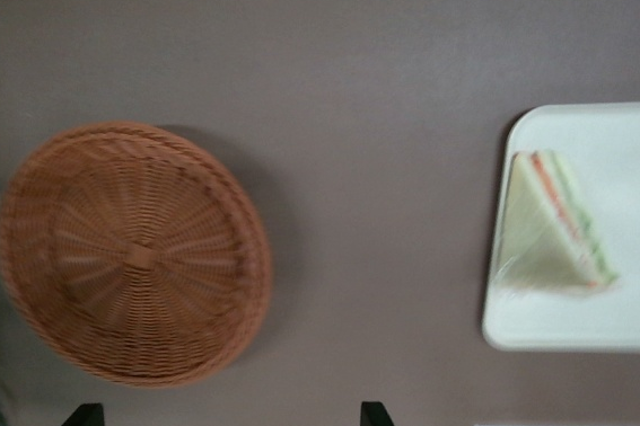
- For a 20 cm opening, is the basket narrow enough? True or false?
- False.
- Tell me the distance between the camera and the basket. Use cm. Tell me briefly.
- 49.6 cm, roughly.
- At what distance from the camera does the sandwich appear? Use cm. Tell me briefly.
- 47.0 cm.
